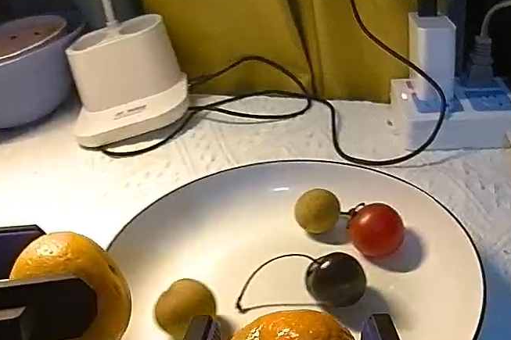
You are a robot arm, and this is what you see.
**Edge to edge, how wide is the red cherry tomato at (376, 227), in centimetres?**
Roughly 2.8 cm

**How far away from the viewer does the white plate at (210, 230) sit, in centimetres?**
Roughly 26.5 cm

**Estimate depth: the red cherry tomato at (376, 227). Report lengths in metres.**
Roughly 0.234 m

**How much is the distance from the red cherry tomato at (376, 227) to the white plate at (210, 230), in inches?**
Roughly 3.6 in

